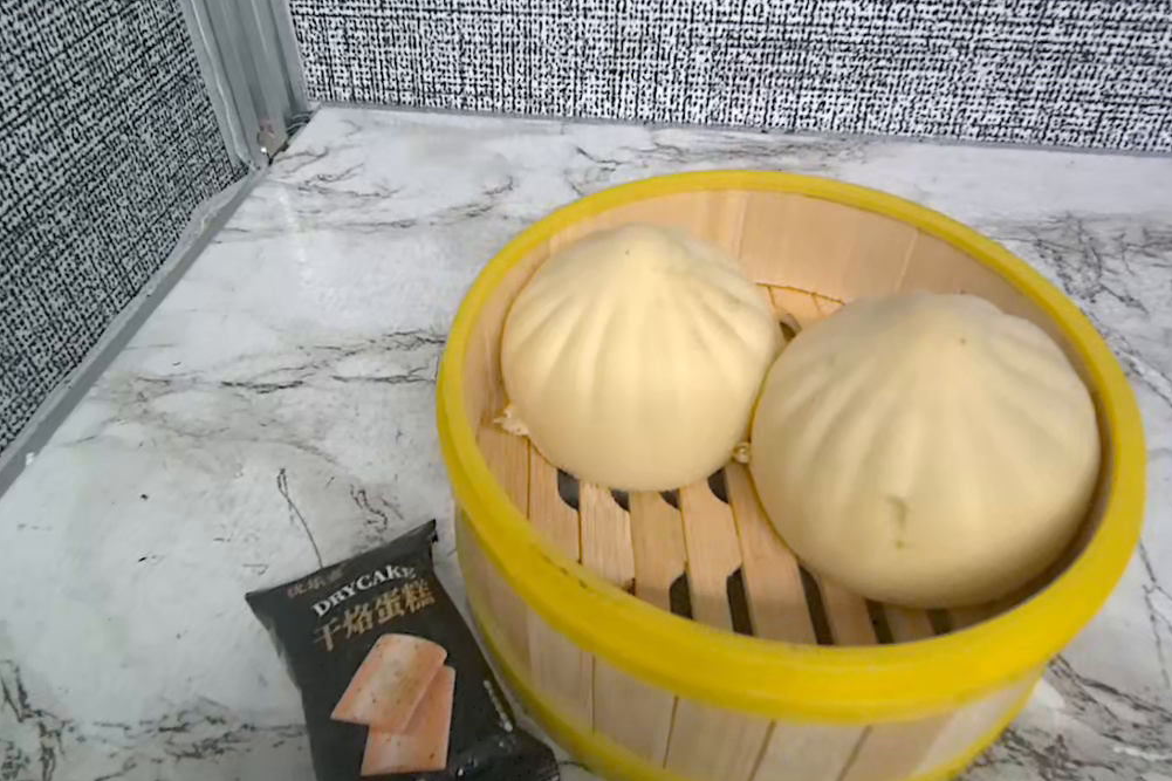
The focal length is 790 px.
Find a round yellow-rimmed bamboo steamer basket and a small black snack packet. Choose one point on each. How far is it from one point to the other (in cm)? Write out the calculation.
Round yellow-rimmed bamboo steamer basket: at (780, 663), depth ~ 13.9 cm
Small black snack packet: at (402, 712), depth ~ 18.2 cm
Gap across the image ~ 7.8 cm
Depth gap = 18.2 - 13.9 = 4.3 cm
Distance = sqrt(gap across the image**2 + depth gap**2) = sqrt(7.8**2 + 4.3**2) = 8.9 cm
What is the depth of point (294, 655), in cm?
19.4
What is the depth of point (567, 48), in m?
0.440
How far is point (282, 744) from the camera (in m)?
0.199
